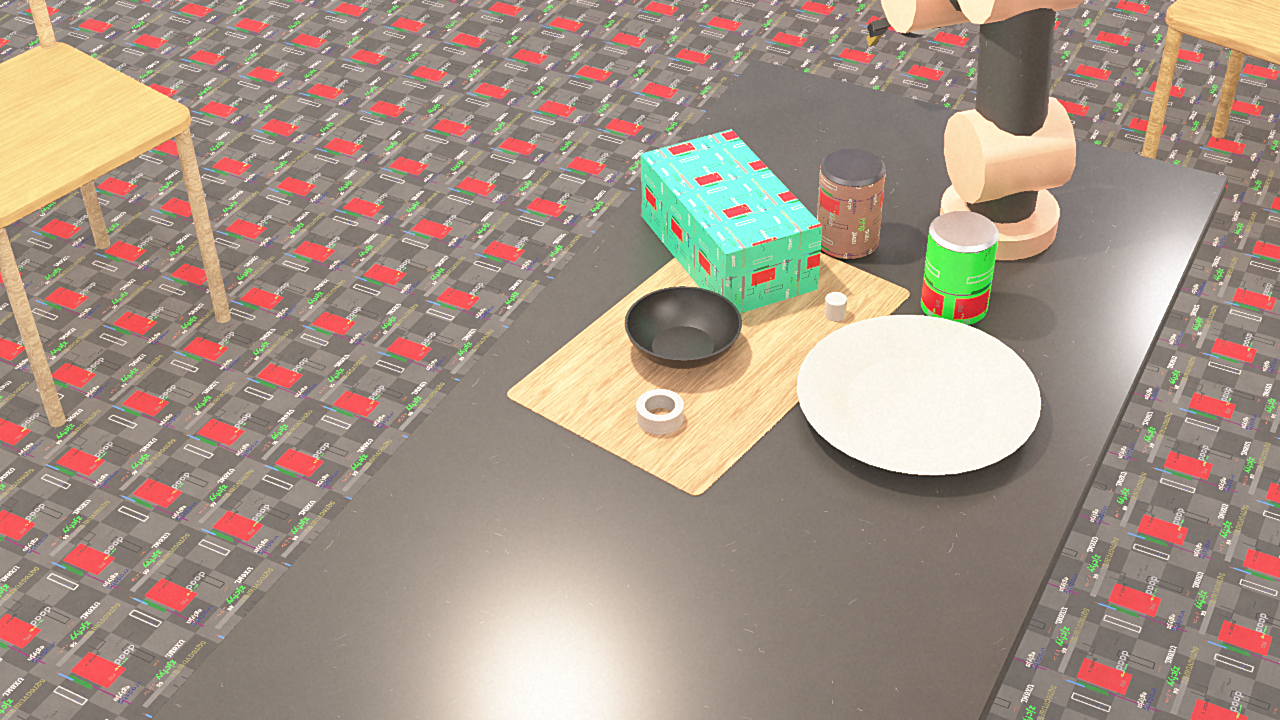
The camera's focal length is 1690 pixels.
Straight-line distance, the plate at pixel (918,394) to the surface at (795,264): 0.2m.
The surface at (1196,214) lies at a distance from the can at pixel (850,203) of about 0.4m.
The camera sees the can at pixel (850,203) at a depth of 1.9m.
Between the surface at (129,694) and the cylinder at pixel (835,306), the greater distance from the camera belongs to the surface at (129,694).
